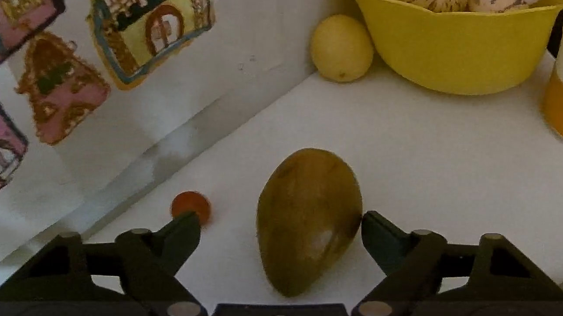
Prompt: 26 millimetres of clearance, enough for the mango at column 308, row 221?
Response: No.

Prompt: Need depth of the mango at column 308, row 221 from the camera.
Response: I'd say 139 millimetres.

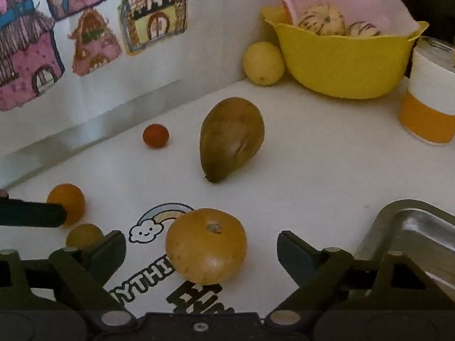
Prompt: Need depth of the white tabletop at column 333, row 170 from the camera.
Response: I'd say 234 millimetres.

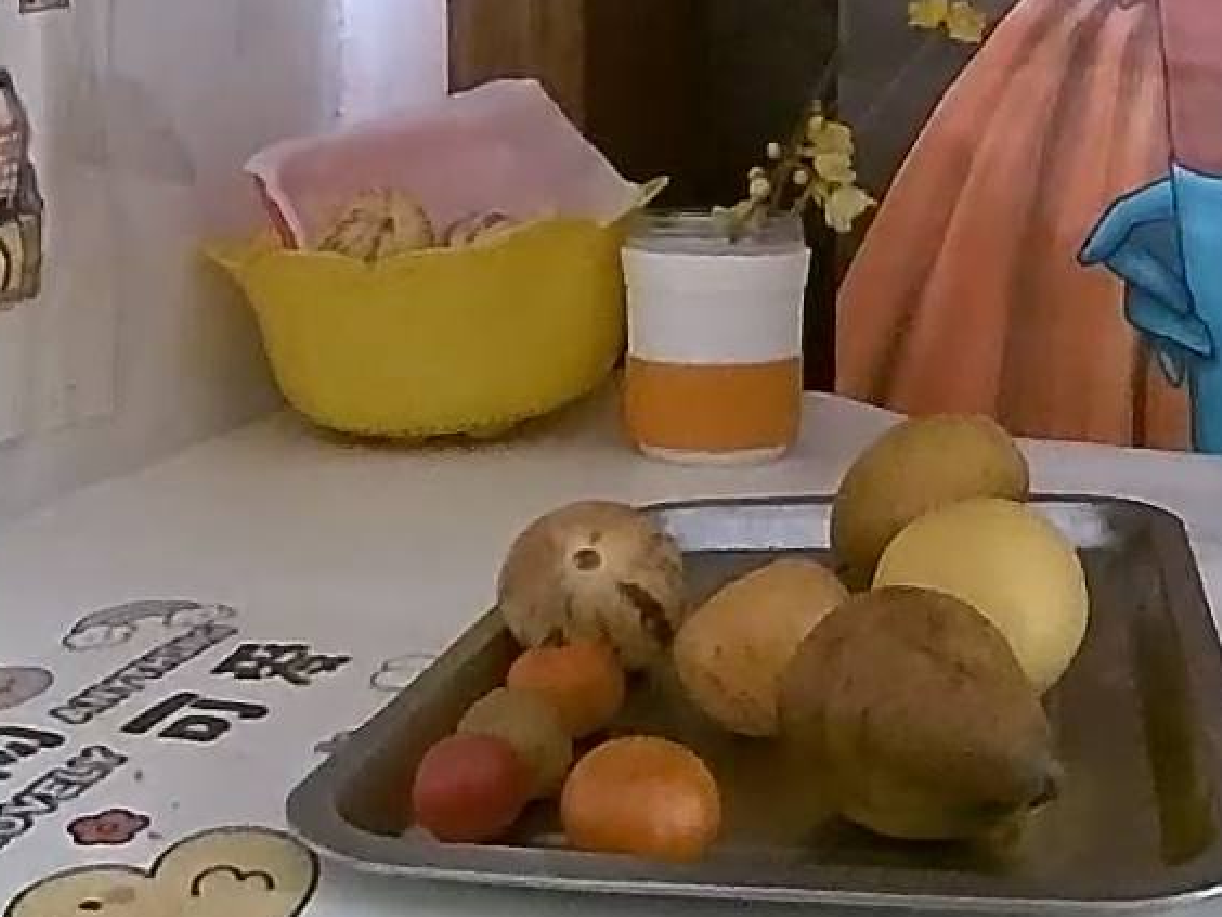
Prompt: Need depth of the brown pear-shaped fruit at column 911, row 716 from the camera.
Response: I'd say 318 millimetres.

